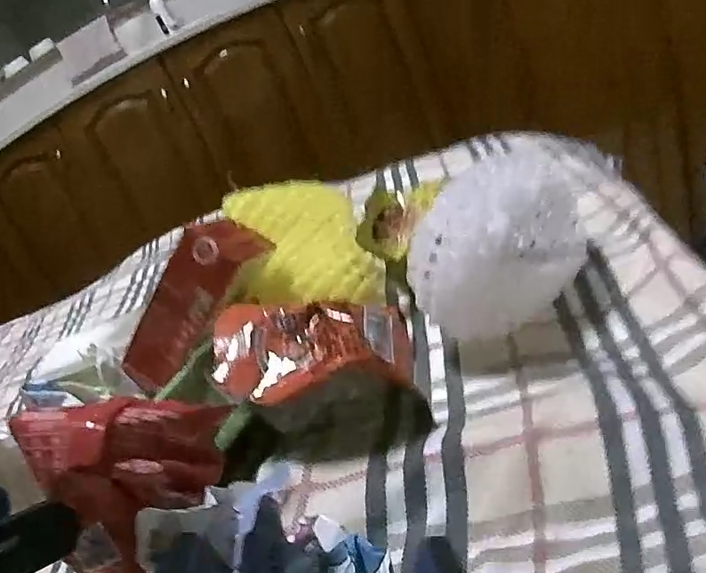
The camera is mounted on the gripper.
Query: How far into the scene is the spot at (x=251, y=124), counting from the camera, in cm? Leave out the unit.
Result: 151.4
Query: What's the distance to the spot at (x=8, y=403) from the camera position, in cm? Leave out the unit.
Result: 40.4
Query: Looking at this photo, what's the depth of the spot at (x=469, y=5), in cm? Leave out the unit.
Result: 114.7
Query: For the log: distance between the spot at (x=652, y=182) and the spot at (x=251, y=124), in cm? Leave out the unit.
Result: 106.9
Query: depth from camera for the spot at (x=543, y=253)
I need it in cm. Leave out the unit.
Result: 21.2
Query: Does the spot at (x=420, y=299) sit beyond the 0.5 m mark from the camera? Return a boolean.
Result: false
